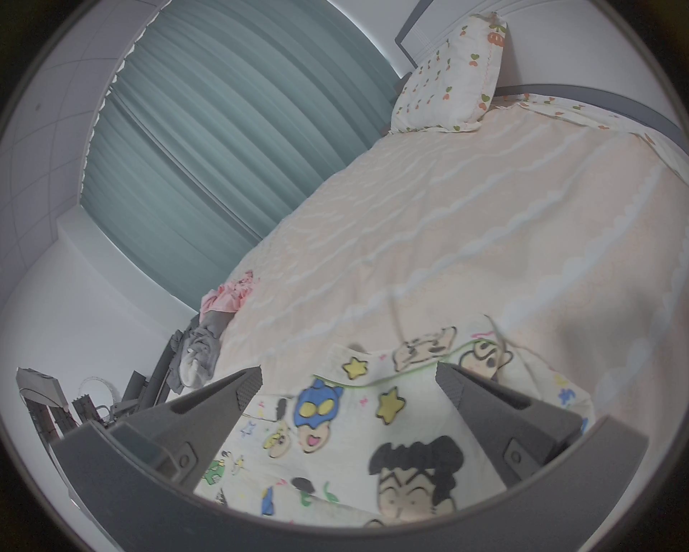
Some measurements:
Q: What's nearer the camera in this picture, the spot at pixel (254, 180) or the spot at pixel (196, 262)?
A: the spot at pixel (254, 180)
Q: The spot at pixel (360, 257) from the spot at pixel (284, 119), distance?
A: about 1391 millimeters
Q: How far into the scene is the spot at pixel (461, 360), counting from the camera?
A: about 94 millimeters
Q: If you measured from the camera, would the spot at pixel (284, 119) or the spot at pixel (360, 257) be closer?
A: the spot at pixel (360, 257)
Q: is the spot at pixel (343, 204) further away than 900 millimeters from cam
Reply YES or NO.
A: NO
Q: is the camera less than 600 millimeters away from the spot at pixel (216, 151)
Reply YES or NO.
A: NO
Q: how far between the spot at pixel (461, 360) and the spot at pixel (254, 180)
A: about 1637 millimeters
Q: What's the as-the-crow-flies distance from the spot at pixel (196, 262) to the spot at pixel (216, 151)?
A: about 1196 millimeters
